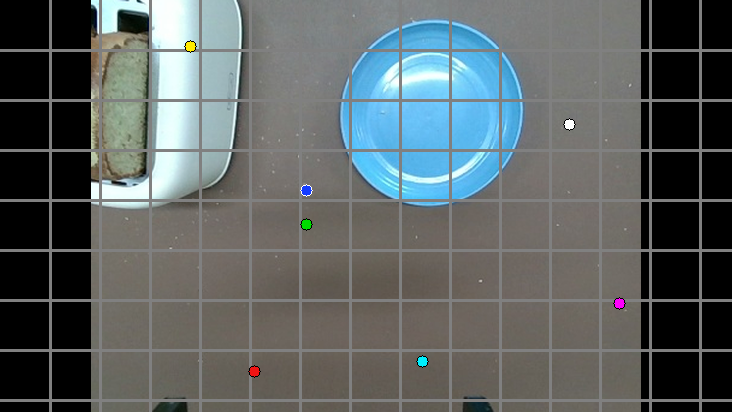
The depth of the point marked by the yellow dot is 14.9 inches.
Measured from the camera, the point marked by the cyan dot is 23.8 inches away.
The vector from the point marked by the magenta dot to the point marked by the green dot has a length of 16.1 inches.
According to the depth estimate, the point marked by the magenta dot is 23.2 inches from the camera.
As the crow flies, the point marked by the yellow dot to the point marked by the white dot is 16.2 inches.
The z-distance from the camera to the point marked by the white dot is 21.4 inches.
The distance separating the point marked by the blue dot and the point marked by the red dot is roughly 10.1 inches.
